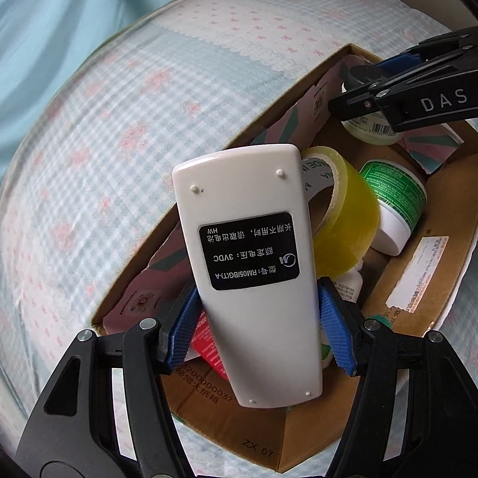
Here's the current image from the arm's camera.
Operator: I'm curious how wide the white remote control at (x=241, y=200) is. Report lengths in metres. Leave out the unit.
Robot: 0.053
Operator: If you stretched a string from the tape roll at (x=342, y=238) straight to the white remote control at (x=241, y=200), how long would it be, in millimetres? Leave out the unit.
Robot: 71
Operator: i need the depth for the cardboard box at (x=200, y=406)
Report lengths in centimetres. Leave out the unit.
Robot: 11.4
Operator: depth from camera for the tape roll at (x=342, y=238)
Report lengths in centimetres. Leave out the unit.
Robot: 13.1
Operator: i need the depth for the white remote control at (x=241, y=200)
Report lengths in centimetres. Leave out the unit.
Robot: 9.3
